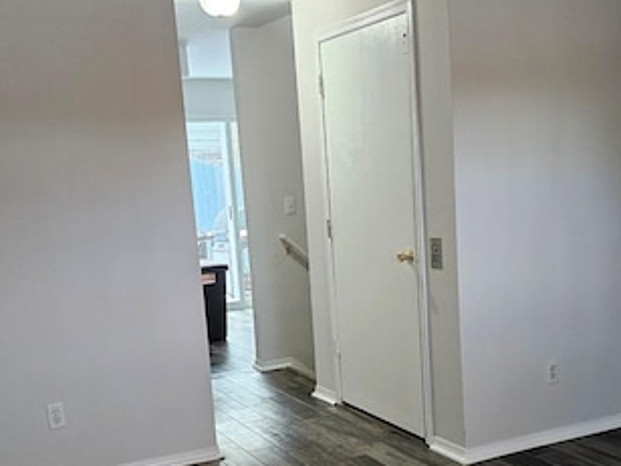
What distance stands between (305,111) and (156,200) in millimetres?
1399

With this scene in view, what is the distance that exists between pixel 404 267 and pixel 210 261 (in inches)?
234

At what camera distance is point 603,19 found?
13.7ft

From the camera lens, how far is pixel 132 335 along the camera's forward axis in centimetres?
401

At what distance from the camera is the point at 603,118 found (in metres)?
4.18

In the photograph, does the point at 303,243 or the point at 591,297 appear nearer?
the point at 591,297

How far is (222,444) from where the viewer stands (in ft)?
14.7

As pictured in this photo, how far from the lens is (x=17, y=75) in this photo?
3784 millimetres

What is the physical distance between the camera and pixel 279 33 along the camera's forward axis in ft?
19.6

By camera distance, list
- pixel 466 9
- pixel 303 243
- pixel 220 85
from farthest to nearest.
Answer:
pixel 220 85 → pixel 303 243 → pixel 466 9

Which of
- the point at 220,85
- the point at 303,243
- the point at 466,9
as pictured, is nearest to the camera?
the point at 466,9

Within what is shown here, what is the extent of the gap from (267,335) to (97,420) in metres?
2.36

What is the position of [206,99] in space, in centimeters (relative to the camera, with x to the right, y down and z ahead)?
(-114, -144, 969)

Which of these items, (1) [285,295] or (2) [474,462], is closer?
(2) [474,462]

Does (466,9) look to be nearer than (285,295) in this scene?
Yes

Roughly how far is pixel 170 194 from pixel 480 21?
1.62 m

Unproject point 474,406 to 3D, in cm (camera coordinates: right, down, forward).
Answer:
(78, 82, 393)

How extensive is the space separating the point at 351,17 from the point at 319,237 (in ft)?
4.26

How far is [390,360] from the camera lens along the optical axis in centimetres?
451

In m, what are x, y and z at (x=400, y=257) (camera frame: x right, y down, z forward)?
(0.46, 0.13, 4.29)

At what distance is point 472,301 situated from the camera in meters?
3.90

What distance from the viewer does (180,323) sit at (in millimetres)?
4105

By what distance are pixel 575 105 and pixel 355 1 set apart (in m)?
1.24
